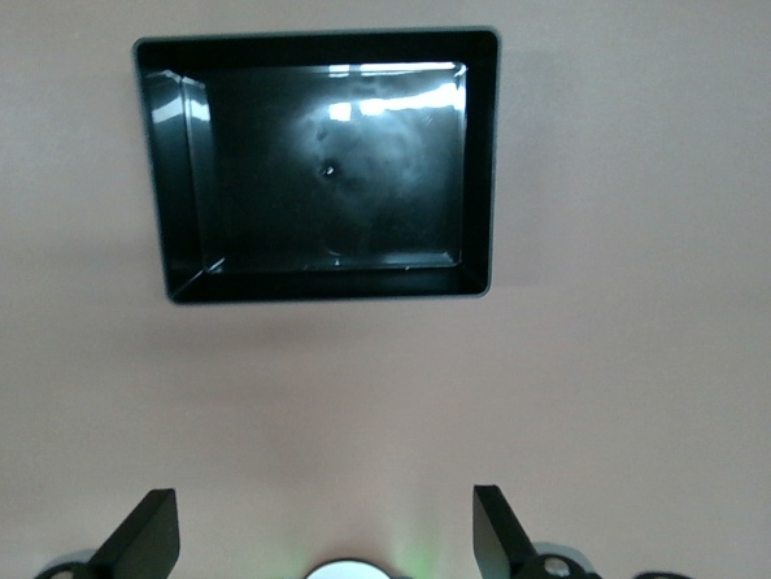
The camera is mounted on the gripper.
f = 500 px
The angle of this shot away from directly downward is 15°.
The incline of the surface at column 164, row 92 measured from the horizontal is 81°.
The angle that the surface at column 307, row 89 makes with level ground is 1°.
